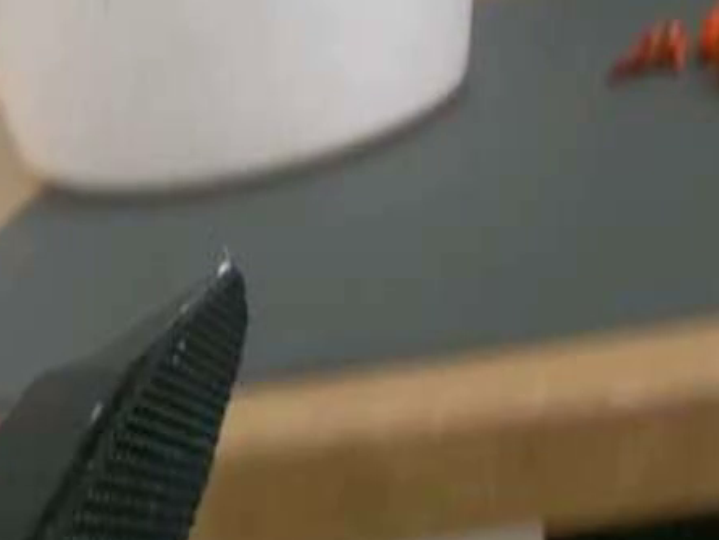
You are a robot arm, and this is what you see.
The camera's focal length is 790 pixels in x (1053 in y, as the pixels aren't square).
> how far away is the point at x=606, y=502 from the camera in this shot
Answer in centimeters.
16
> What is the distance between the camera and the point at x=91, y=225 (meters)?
0.28
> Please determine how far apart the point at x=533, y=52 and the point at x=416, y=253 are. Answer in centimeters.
19
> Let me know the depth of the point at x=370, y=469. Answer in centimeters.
16
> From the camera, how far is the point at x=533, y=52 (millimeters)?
372
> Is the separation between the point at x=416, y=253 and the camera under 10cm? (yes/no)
No.
